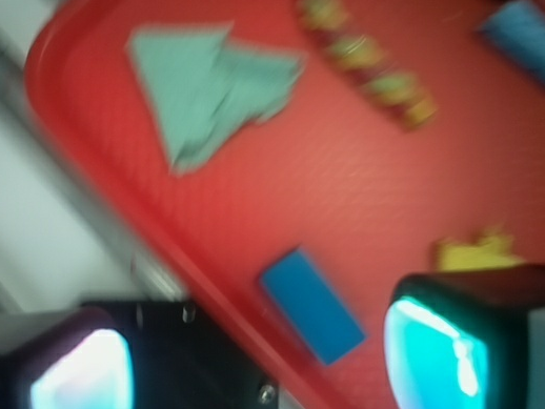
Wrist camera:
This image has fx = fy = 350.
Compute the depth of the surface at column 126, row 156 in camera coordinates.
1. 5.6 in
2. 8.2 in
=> 2
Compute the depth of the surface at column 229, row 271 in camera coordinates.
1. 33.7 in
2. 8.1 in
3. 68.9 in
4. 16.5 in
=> 2
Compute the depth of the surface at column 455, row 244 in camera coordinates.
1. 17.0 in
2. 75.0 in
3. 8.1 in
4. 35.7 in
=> 3
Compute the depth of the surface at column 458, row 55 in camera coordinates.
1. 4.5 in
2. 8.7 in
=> 2
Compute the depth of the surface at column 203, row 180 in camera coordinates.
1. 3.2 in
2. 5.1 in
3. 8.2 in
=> 3
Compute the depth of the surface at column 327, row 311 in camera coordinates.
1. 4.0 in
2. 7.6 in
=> 2
